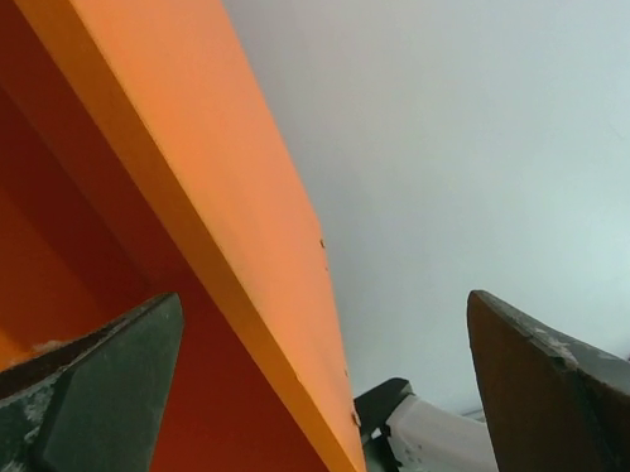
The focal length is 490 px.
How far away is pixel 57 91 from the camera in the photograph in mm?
327

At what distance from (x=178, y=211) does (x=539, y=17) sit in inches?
16.20

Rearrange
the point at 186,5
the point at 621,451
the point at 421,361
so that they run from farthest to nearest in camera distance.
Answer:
the point at 421,361 → the point at 186,5 → the point at 621,451

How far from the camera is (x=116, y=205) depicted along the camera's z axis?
37.9 cm

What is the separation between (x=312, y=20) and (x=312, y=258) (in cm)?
20.7

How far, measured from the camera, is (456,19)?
1.373 feet

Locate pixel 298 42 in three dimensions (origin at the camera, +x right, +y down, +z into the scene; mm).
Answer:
(-14, -165, 418)

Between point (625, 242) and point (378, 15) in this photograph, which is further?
point (625, 242)

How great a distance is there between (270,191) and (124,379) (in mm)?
177

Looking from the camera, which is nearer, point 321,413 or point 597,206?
point 321,413

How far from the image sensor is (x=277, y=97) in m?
0.45

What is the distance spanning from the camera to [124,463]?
0.357ft

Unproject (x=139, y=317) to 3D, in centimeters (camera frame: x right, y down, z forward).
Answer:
(-4.2, 1.9, 11.9)

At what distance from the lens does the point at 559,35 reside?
0.43 metres

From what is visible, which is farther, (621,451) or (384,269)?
(384,269)

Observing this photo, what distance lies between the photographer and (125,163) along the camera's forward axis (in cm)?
13.2

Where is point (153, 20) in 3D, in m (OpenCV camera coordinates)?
(-0.055, -0.073, 0.167)

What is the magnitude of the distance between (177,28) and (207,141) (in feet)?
0.17

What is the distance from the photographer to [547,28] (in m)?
0.43

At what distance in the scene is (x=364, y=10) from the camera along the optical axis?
16.06 inches

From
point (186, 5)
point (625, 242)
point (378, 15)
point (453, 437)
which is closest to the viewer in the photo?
point (186, 5)

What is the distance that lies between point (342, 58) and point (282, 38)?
5.5 cm

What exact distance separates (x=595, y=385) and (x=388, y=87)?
0.41 meters
